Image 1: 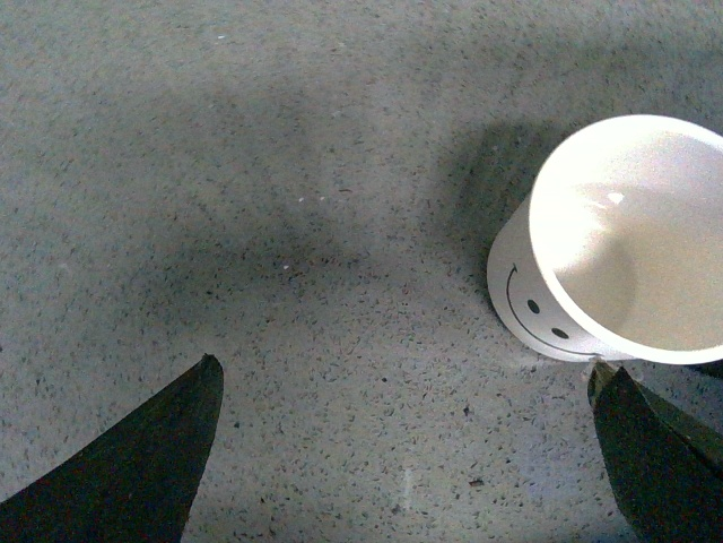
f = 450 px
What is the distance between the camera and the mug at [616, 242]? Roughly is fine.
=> 0.24 m.
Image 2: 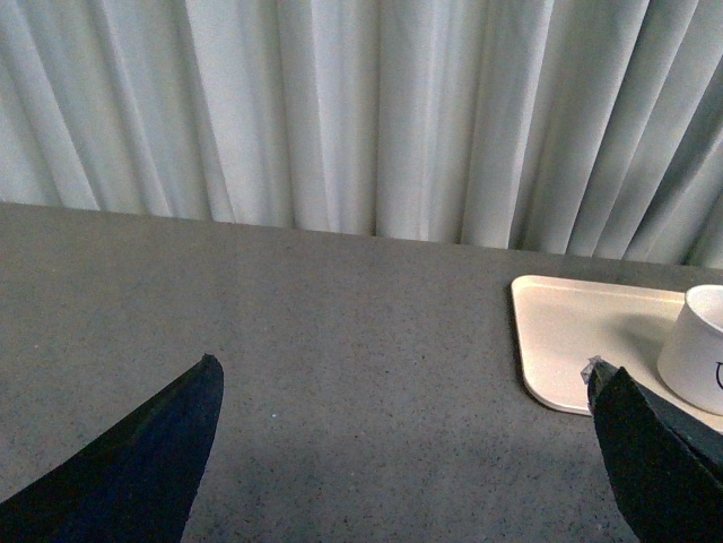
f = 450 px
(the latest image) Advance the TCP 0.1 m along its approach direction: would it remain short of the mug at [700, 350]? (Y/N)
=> Y.
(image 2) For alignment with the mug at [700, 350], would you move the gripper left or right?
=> Right.
